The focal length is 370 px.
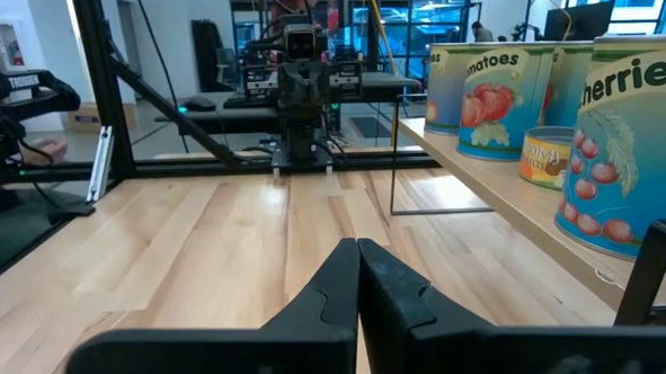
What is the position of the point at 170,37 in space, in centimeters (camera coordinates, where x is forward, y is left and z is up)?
(445.3, 198.8, 182.9)

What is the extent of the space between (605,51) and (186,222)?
20.55 inches

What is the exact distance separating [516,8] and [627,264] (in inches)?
186.33

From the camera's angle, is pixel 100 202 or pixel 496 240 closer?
pixel 496 240

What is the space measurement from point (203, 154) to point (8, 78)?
40.1cm

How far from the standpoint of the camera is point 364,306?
8.9 centimetres

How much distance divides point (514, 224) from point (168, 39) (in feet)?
16.654

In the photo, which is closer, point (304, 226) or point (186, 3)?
point (304, 226)

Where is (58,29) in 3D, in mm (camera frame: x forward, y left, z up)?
(3867, 2952, 1688)

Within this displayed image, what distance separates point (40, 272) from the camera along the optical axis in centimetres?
42.1

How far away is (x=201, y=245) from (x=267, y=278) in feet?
0.412

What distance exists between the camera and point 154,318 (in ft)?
1.146

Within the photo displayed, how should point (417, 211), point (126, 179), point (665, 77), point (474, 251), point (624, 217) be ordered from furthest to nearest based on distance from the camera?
1. point (126, 179)
2. point (417, 211)
3. point (474, 251)
4. point (624, 217)
5. point (665, 77)

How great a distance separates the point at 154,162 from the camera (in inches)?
30.16

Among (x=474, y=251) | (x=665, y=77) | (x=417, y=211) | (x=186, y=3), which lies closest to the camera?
(x=665, y=77)

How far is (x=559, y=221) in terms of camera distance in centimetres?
20.6

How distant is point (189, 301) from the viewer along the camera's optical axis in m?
0.373

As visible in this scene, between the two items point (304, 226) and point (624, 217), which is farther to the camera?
point (304, 226)

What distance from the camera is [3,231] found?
519 millimetres

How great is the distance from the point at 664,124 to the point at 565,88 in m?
0.193

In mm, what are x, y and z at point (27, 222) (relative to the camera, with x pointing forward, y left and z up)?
(545, 465, -54)

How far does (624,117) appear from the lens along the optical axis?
16.2cm

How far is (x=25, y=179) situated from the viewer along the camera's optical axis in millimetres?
710
